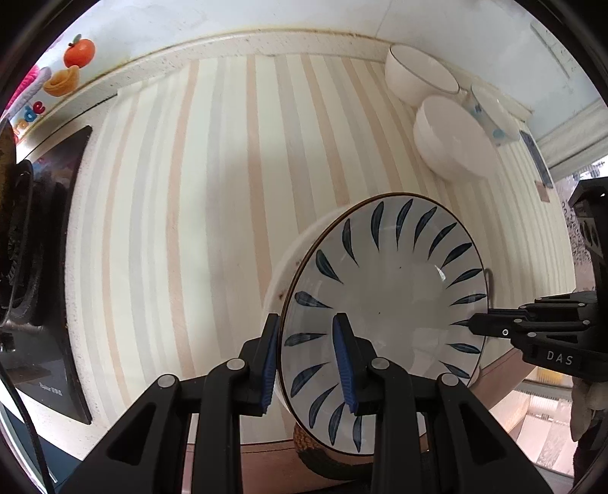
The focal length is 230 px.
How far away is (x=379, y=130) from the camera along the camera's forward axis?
23.5 centimetres

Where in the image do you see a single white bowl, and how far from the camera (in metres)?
(418, 79), 0.202 metres

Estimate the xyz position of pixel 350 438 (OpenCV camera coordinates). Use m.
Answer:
(0.027, 0.107, 0.107)

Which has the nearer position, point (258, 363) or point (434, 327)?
point (258, 363)

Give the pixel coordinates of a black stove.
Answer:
(34, 243)

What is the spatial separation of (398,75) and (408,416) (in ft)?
1.12

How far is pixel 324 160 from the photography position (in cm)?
21.8

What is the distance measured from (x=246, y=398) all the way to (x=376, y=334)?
114mm

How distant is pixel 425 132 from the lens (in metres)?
0.20

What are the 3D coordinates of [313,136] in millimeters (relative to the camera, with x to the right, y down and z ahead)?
(8, -128, 221)

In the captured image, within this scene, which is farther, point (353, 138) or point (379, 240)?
point (353, 138)

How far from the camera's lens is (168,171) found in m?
0.20

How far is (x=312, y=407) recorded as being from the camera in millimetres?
110

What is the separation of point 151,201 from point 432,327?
0.28 meters

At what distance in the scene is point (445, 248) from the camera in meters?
0.15

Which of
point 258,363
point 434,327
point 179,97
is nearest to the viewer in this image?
point 258,363

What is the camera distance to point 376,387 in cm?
6.6

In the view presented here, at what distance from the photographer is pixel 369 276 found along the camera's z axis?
14.5cm

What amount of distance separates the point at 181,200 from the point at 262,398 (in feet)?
0.63
